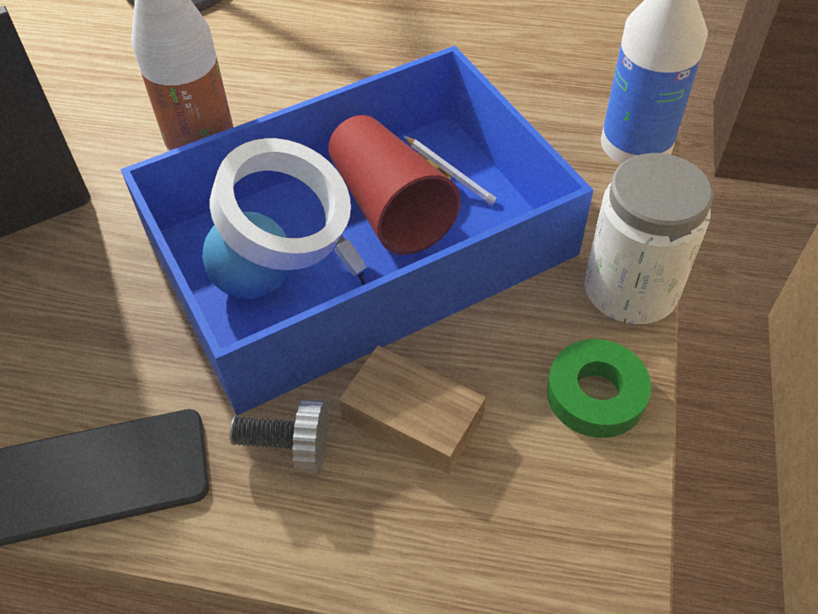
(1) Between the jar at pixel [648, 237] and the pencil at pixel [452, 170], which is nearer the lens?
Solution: the jar
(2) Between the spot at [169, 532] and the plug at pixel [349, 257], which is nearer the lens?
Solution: the spot at [169, 532]
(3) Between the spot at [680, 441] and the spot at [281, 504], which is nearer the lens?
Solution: the spot at [281, 504]
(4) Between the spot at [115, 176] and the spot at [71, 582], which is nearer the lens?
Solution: the spot at [115, 176]
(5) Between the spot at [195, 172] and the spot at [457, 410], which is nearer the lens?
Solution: the spot at [457, 410]
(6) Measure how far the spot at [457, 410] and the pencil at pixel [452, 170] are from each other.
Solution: about 9.0 in
